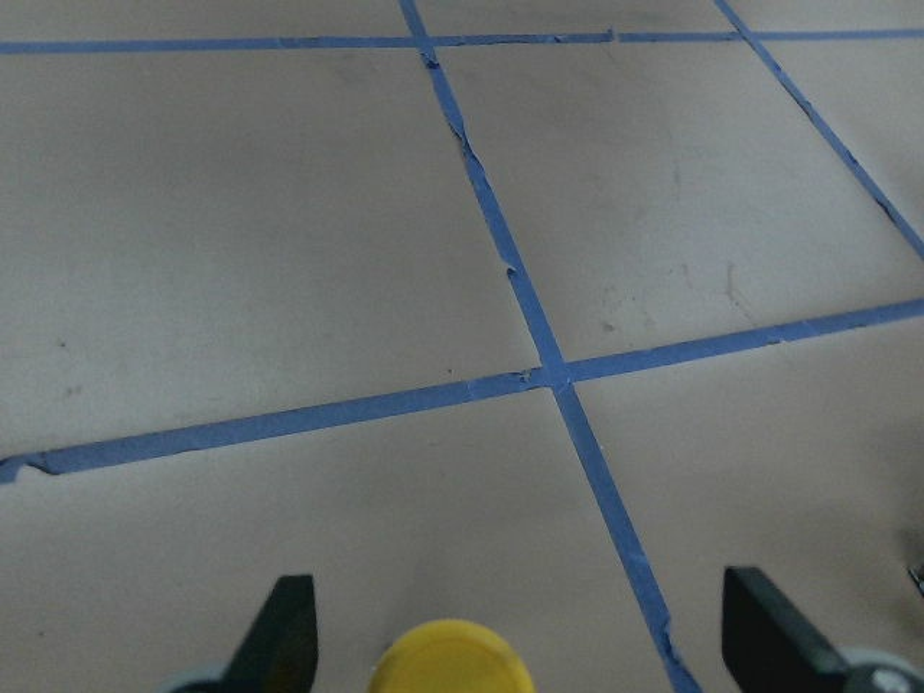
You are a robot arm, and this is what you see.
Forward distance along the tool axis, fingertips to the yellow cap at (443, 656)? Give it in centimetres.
3.7

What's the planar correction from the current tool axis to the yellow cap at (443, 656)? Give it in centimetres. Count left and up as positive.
[1.8, -3.7]

